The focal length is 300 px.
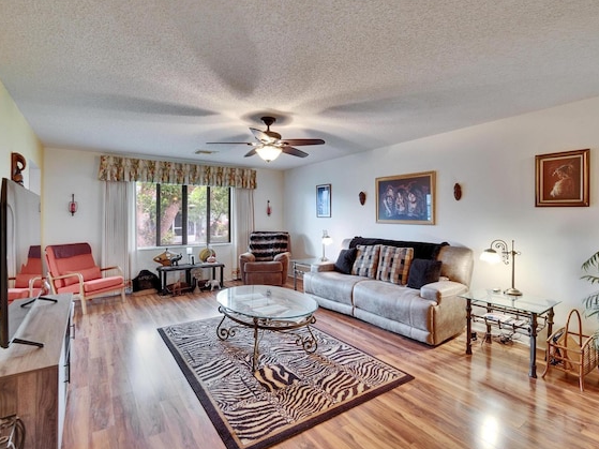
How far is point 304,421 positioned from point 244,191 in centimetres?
510

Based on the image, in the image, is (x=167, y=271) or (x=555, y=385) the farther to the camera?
(x=167, y=271)

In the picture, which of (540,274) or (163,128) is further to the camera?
(163,128)

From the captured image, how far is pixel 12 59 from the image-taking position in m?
2.14

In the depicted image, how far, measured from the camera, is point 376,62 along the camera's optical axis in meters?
2.07

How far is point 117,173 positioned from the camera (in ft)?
17.3

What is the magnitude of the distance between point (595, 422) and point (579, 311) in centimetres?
114

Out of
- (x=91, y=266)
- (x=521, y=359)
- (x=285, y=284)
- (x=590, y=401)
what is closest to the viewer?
(x=590, y=401)

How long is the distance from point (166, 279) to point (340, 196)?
11.3 feet

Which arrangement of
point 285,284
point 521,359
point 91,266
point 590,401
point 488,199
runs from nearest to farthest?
point 590,401
point 521,359
point 488,199
point 91,266
point 285,284

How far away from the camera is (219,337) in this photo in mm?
3398

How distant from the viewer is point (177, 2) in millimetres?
1533

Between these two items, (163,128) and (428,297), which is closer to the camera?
(428,297)

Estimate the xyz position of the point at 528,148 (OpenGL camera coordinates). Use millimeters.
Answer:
(2394, 793, -3040)

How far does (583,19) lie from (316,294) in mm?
3854

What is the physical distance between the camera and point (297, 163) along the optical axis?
240 inches

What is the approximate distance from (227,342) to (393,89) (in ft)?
9.67

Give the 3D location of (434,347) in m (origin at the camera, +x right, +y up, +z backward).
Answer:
(1.41, -1.28, -3.09)

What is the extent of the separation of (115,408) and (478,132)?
433cm

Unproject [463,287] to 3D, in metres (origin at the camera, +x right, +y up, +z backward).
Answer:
(1.87, -0.72, -3.35)

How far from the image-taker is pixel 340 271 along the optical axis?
4.59 metres

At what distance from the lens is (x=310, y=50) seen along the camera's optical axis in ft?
6.38

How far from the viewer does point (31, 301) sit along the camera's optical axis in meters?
2.53
